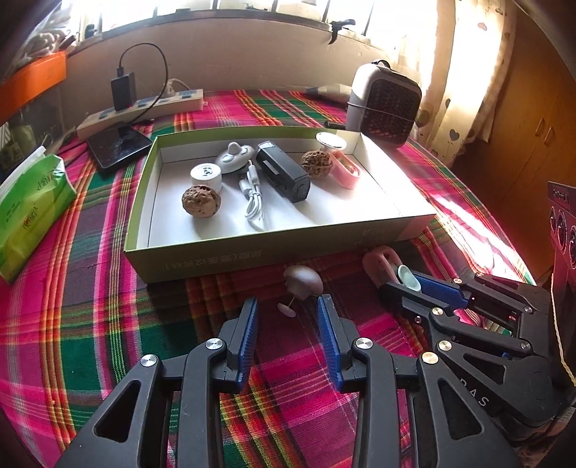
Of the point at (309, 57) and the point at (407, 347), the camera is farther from the point at (309, 57).
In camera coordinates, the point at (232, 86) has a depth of forty-three centimetres.
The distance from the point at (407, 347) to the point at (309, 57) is sixty-three centimetres.
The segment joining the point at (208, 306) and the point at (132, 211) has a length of eight centimetres.
